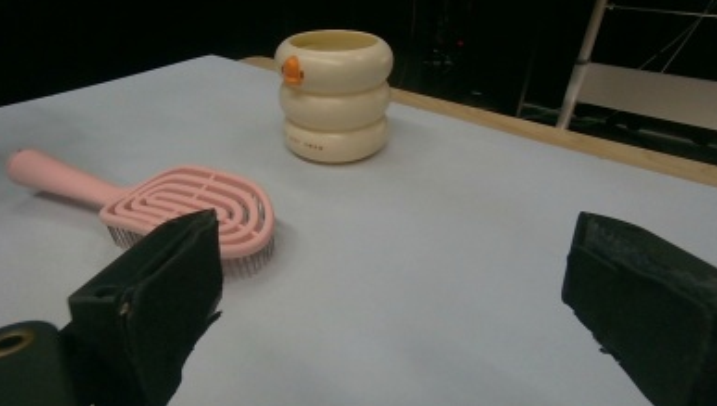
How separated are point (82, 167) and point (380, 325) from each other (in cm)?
31.5

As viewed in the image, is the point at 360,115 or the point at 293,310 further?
the point at 360,115

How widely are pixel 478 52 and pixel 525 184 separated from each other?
1742 millimetres

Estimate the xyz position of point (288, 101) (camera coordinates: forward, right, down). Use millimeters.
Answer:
(344, -60, -87)

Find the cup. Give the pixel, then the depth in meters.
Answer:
(334, 93), 0.326 meters

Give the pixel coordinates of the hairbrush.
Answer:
(191,204)

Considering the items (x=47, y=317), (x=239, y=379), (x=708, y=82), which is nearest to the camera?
(x=239, y=379)

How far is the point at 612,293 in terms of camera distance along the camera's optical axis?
0.077 metres

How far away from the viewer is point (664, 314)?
2.57 inches

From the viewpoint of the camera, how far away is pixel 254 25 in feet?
4.966

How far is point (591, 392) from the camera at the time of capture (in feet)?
0.623

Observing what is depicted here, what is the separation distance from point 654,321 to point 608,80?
171.2cm

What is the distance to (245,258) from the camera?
10.08 inches

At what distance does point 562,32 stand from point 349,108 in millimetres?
1615

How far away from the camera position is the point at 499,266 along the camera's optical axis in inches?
10.24

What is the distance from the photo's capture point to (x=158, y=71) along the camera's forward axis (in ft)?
1.935

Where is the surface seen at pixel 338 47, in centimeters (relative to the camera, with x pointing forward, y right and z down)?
(38.7, -2.0, -14.9)

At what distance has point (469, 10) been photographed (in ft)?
5.960
